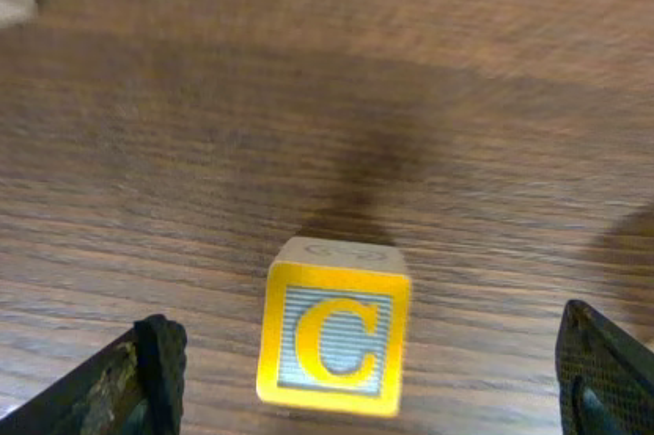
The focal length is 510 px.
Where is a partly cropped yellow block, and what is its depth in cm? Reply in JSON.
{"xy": [340, 285], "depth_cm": 10.5}
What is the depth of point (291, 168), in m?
0.139
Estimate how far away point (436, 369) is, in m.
0.139
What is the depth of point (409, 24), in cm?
13.7
